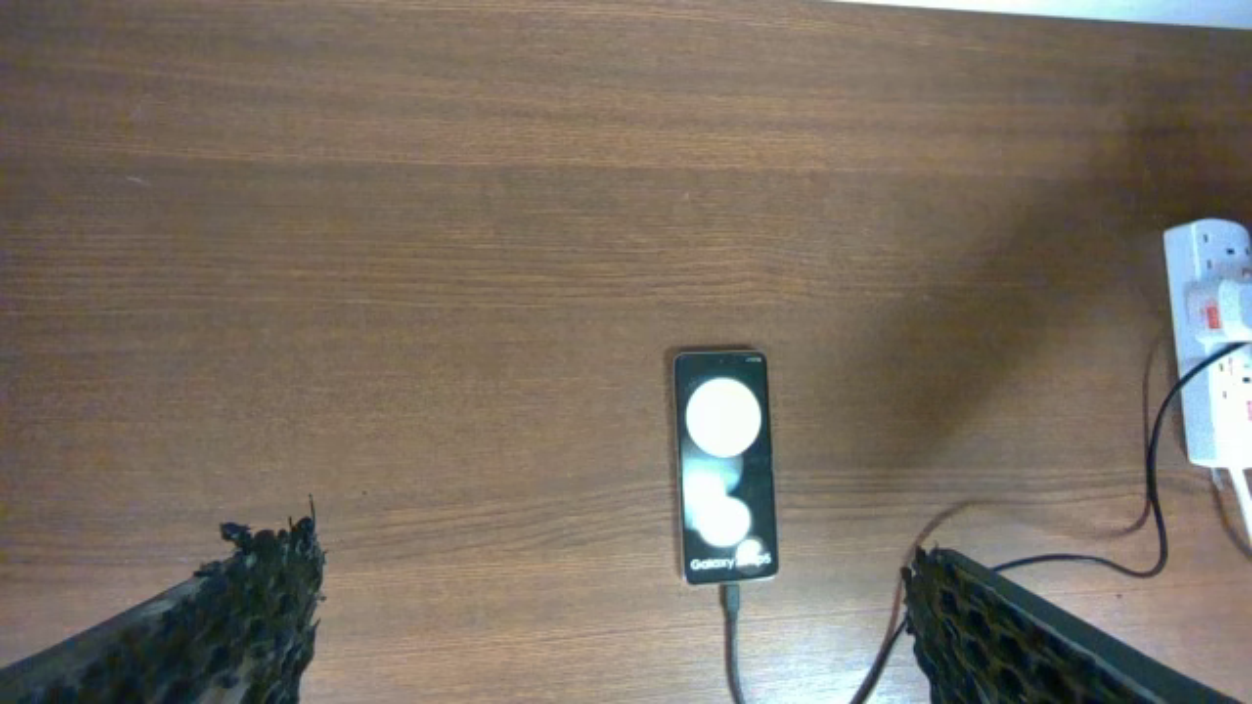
For a person facing the camera, which one is on their right, the white adapter or the phone?
The phone.
If the robot visits the phone first and then the white adapter, which way does it travel between them, right or left?
Right.
If a loop walks image rows from top to bottom, which of the white adapter or the phone does it hit first?
The white adapter.
If each object's y is its pixel distance from the top edge of the image, which is nearer zero, the white adapter or the phone?
The white adapter.
